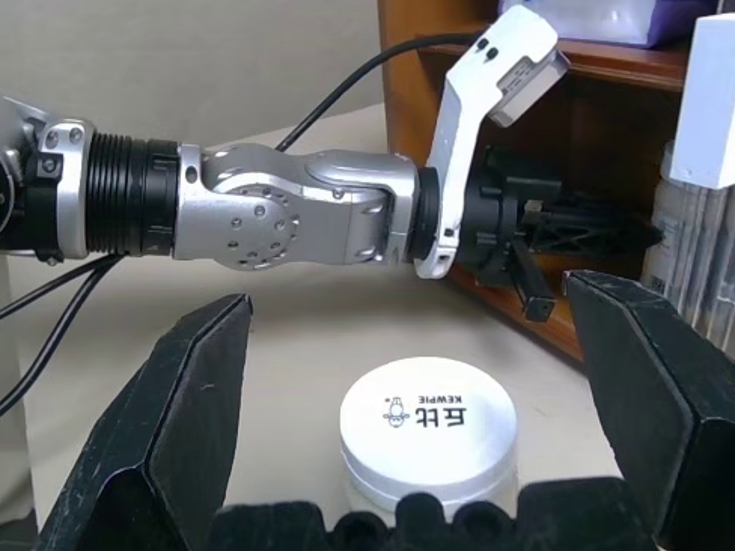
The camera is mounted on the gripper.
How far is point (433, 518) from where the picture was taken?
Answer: 6.3 cm
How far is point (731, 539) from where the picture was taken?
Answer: 7.0 cm
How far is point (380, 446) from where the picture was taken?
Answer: 16.8 cm
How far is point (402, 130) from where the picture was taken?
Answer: 39.5 cm
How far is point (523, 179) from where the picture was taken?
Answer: 27.9 cm
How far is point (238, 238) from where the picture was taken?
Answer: 26.7 cm
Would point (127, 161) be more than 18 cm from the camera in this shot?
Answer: yes
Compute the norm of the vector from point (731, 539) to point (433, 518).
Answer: 3.5 cm
